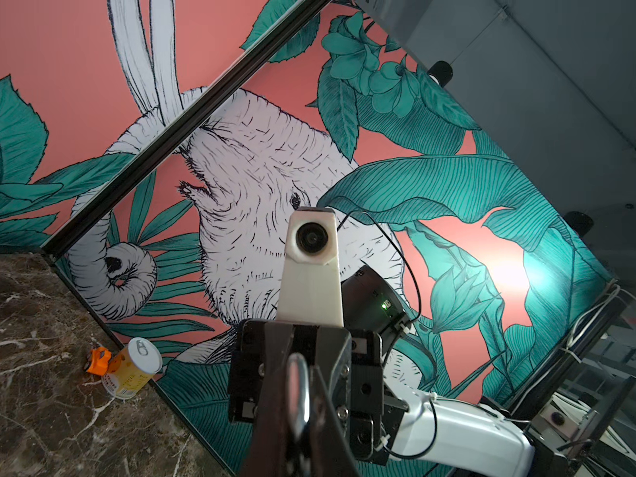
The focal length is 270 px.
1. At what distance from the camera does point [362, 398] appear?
17.8 centimetres.
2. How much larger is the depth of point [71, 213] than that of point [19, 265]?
11.0 centimetres.
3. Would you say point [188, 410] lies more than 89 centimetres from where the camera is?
Nope.
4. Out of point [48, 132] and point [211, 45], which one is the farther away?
Point [211, 45].
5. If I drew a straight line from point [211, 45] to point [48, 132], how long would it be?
34.0 centimetres.
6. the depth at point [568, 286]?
73.6 centimetres.
